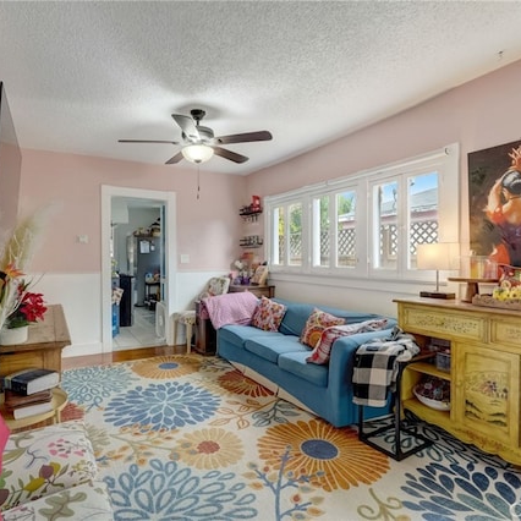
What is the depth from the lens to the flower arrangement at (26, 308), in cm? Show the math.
Opposite edges: (29, 282), (11, 329)
True span across the view ≈ 26.3 cm
Apparent span = √((29 - 11)² + (329 - 282)²) = 50 px
Focal length ≈ 350 px
Depth = focal length · true span / apparent span = 350 · 26.3 / 50 = 184.1 cm
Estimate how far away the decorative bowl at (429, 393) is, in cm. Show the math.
Opposite edges: (413, 392), (450, 392)
True span across the view ≈ 27.2 cm
Apparent span = 450 - 413 = 37 px
Depth = focal length · true span / apparent span = 350 · 27.2 / 37 = 257.3 cm
